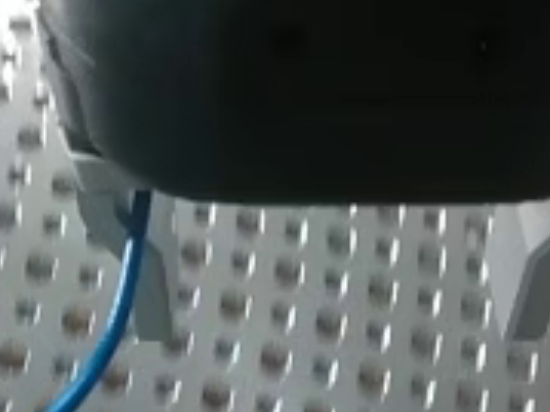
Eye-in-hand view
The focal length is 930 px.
Question: Quick one: pixel (38, 404) or pixel (278, 219), which is farther out from the camera?
Answer: Pixel (278, 219)

Question: Could you estimate how far pixel (308, 382) is from the camera? In inches, please. Roughly is fine. Spell it out.
Answer: Ten inches

Question: Could you estimate how far pixel (321, 370) is from the camera? In inches, please. Roughly is fine. Spell it out.
Answer: Ten inches

Question: Can you measure pixel (394, 324) to pixel (81, 299)? In inches, please. Roughly is fine. Spell it out.
Answer: Four inches

Question: Is the separation between pixel (431, 305) and the camera under 8 inches?
Answer: No

Question: distance camera pixel (81, 299)
In inches, please. Roughly is fine. Spell it out.
Answer: Ten inches

Question: Under 5 inches from the camera, pixel (394, 324)?
Answer: No

